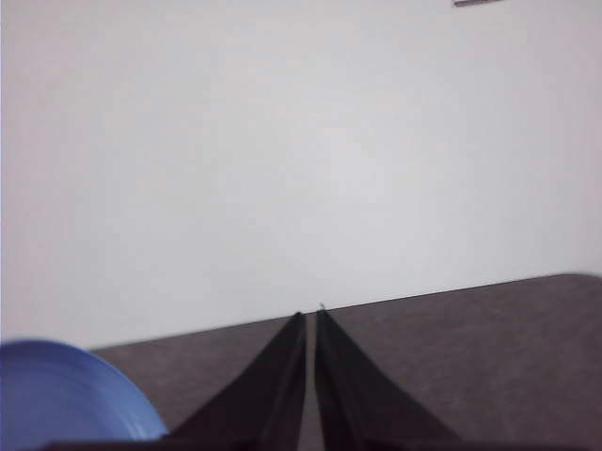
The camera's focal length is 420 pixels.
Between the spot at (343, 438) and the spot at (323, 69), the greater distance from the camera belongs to the spot at (323, 69).
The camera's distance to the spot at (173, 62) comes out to 70.6 centimeters.
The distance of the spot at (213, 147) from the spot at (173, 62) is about 15.0 centimeters.
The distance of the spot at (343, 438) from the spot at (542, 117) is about 77.3 centimeters.
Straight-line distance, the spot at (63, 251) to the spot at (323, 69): 55.5 centimeters.
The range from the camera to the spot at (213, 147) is 72.7 centimeters.
